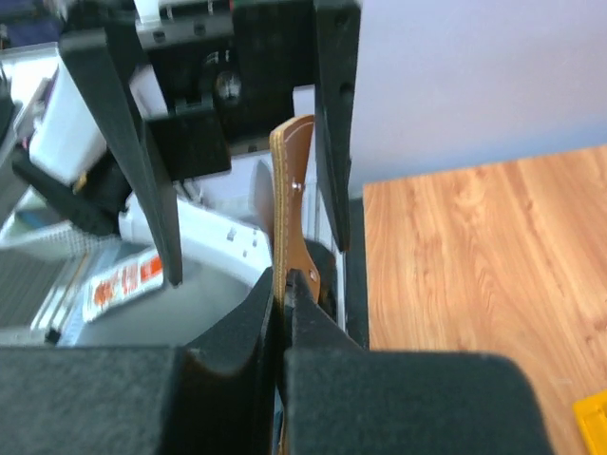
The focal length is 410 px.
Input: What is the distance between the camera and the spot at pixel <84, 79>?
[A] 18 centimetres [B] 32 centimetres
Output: [A]
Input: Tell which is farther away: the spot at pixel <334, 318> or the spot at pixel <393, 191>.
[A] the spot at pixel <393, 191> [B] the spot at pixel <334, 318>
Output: [A]
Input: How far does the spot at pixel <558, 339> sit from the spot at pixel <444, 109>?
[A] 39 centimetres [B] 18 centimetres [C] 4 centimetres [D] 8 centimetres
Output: [A]
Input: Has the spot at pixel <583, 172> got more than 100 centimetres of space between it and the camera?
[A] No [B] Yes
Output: [A]
